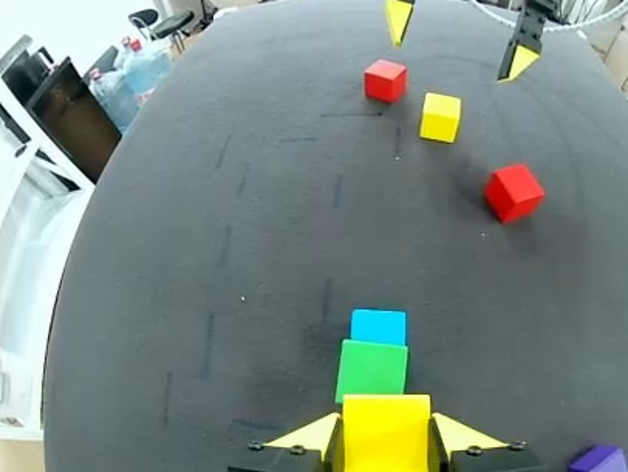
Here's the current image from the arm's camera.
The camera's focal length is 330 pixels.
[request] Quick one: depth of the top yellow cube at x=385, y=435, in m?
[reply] 0.092 m
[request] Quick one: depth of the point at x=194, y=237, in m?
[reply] 0.263 m
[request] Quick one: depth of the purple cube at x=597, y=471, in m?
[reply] 0.098 m
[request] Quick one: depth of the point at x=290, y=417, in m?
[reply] 0.184 m
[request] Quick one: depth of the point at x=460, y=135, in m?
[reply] 0.268 m
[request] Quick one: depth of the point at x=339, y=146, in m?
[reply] 0.281 m
